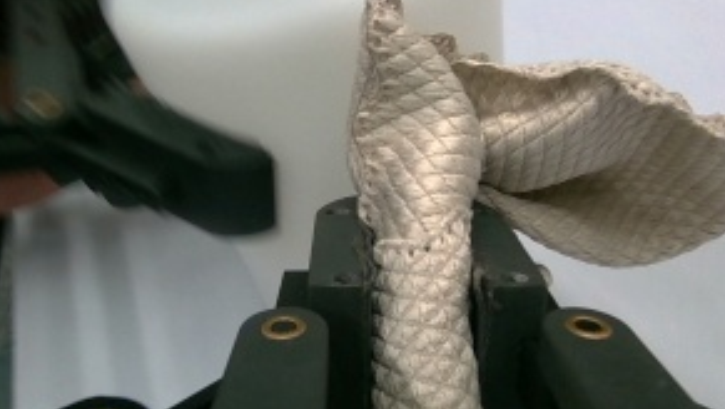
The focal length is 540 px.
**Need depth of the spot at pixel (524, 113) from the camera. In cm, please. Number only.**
9.6

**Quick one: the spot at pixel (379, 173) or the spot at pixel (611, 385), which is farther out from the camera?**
spot at pixel (379, 173)

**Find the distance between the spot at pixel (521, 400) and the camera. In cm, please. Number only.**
7.8

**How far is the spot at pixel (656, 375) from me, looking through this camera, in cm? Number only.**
6.1

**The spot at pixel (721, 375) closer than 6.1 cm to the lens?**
no

